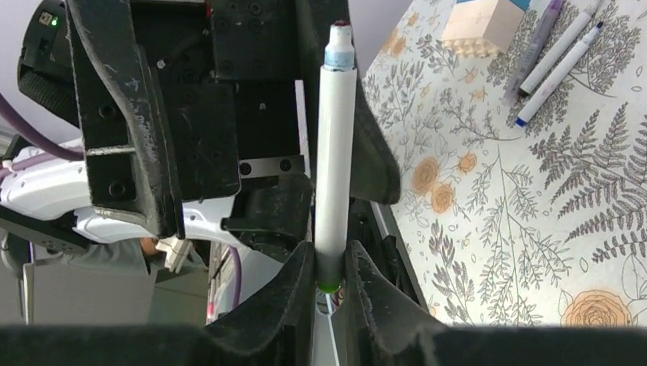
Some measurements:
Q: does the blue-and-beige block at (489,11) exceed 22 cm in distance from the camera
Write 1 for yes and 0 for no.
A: 1
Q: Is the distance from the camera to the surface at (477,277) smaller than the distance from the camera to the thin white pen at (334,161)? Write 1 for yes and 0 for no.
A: 0
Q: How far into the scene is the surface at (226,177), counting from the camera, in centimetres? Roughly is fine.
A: 19 cm
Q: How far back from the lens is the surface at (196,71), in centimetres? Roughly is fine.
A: 19 cm
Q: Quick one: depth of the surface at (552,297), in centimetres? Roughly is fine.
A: 27 cm
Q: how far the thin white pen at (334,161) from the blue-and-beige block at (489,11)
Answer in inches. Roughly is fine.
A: 13 in
